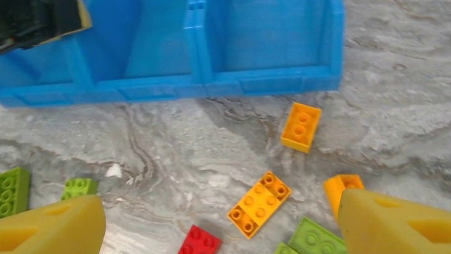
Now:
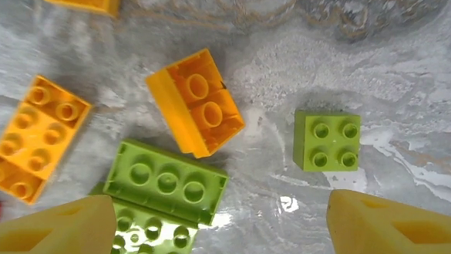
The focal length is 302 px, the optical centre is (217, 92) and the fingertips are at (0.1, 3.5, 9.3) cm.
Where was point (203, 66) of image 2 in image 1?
[355, 184]
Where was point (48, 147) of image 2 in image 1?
[266, 207]
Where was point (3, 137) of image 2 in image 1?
[244, 196]
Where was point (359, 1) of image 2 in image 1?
out of view
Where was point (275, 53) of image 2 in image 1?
[399, 189]
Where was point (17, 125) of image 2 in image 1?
[253, 191]
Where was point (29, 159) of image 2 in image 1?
[256, 210]
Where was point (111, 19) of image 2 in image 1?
[304, 154]
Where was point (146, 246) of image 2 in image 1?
out of view
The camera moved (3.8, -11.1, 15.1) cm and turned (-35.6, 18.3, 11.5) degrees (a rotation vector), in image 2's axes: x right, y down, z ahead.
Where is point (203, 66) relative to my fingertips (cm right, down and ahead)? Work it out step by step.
In image 1: (355, 184)
Lens distortion: small
With the camera's turn undone = (355, 184) rotated by (35.6, -18.3, -11.5) degrees = (246, -29)
Shift in y = -29 - 66 = -95 px
Pixels from centre = -29 - 92 = -121 px
Depth = (focal length × move down - pixels from centre × move ahead) / shift = (302 × (-11.1) - (-121) × 15.1) / (-95) = (-3352.2 - (-1827.1)) / (-95) = -1525.1 / (-95) = 16.1 cm
Right of the camera = (x - centre x) × depth / focal length = (203 - 217) × 16.1 / 302 = -0.7 cm
Down from the camera = (y - centre y) × depth / focal length = (66 - 92) × 16.1 / 302 = -1.4 cm
From the fingertips = (right, down, depth) - fingertips = (-0.7, -1.4, 16.1) - (0.1, 3.5, 9.3) = (-0.8, -4.9, 6.8) cm
If I closed now, would that point be between the fingertips? no
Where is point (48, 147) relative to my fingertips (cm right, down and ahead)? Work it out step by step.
In image 1: (266, 207)
Lens distortion: small
With the camera's turn undone = (266, 207) rotated by (35.6, -18.3, -11.5) degrees = (168, 10)
Shift in y = 10 - 147 = -137 px
Pixels from centre = 10 - 92 = -82 px
Depth = (focal length × move down - pixels from centre × move ahead) / shift = (302 × (-11.1) - (-82) × 15.1) / (-137) = (-3352.2 - (-1238.2)) / (-137) = -2114 / (-137) = 15.4 cm
Right of the camera = (x - centre x) × depth / focal length = (48 - 217) × 15.4 / 302 = -8.6 cm
Down from the camera = (y - centre y) × depth / focal length = (147 - 92) × 15.4 / 302 = 2.8 cm
From the fingertips = (right, down, depth) - fingertips = (-8.6, 2.8, 15.4) - (0.1, 3.5, 9.3) = (-8.7, -0.7, 6.1) cm
If I closed now, would that point be between the fingertips? no
